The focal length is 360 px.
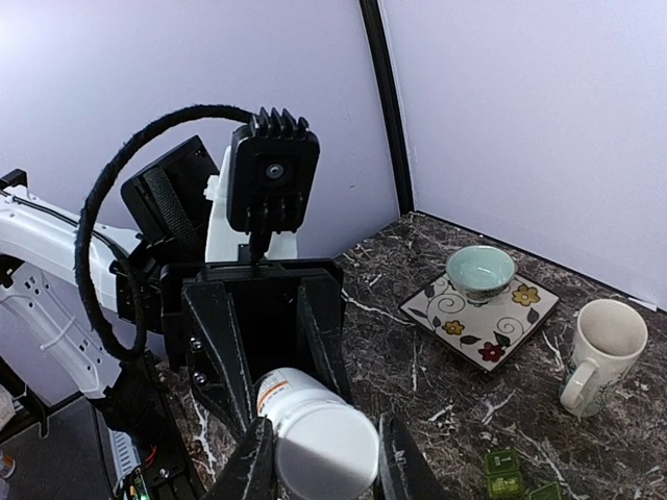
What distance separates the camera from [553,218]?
587 millimetres

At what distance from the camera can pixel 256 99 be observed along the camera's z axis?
63.6 centimetres

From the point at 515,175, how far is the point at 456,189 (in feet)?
0.543

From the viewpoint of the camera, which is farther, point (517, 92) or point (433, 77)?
point (433, 77)

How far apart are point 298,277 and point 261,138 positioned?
2.95 inches

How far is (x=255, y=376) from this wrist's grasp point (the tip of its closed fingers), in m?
0.089

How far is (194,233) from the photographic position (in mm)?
227

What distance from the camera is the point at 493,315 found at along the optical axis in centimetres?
53.2

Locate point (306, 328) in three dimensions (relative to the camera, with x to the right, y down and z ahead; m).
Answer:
(-0.008, 0.036, 0.162)

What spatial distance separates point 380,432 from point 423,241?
0.721 metres

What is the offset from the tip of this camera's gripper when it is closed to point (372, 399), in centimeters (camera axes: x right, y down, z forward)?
(6.9, 15.9, 38.2)

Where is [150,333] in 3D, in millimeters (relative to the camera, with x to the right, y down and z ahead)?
(-352, 168, 656)

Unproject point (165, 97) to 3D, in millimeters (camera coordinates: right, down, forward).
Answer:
(-274, -266, 538)

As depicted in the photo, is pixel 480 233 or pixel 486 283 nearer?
pixel 486 283

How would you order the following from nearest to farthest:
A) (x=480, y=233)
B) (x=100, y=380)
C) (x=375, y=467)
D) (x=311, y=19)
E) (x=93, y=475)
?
(x=375, y=467), (x=100, y=380), (x=93, y=475), (x=311, y=19), (x=480, y=233)

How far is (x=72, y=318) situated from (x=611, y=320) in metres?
0.669

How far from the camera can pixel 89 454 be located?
17.90 inches

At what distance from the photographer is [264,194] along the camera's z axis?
15.0 cm

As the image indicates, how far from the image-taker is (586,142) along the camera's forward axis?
0.466 meters

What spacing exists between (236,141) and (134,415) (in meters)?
0.450

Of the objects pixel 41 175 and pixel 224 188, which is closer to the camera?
pixel 224 188

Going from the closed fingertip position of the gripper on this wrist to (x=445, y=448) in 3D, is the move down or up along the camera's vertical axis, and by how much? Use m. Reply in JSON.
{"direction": "down", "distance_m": 0.195}

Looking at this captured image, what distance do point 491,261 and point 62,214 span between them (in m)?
0.617

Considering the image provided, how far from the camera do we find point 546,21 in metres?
0.415

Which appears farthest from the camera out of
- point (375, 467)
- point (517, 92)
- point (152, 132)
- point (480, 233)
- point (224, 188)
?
point (480, 233)

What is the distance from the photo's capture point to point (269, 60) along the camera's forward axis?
622mm

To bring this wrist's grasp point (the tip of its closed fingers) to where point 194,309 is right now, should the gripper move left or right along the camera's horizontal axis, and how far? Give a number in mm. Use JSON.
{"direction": "left", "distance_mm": 56}
